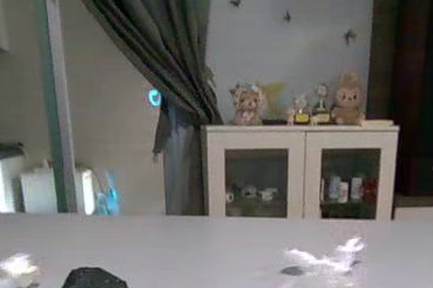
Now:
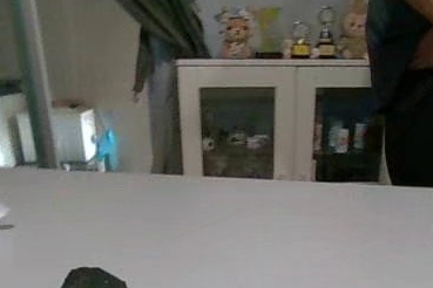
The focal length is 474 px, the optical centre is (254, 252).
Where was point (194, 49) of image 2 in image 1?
[210, 117]
